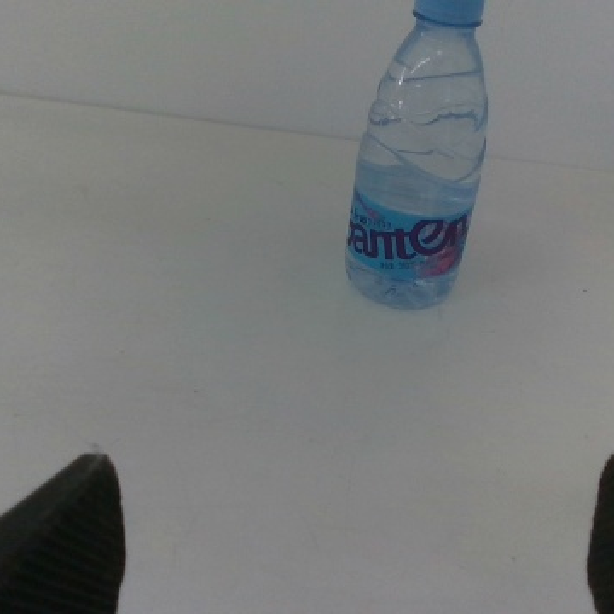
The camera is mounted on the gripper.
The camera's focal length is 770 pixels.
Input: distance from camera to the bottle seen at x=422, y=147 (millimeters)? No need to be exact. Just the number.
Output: 384
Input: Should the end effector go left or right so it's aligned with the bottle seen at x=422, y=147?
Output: right
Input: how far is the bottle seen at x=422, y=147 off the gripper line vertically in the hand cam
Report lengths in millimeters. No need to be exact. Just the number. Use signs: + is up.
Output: 16
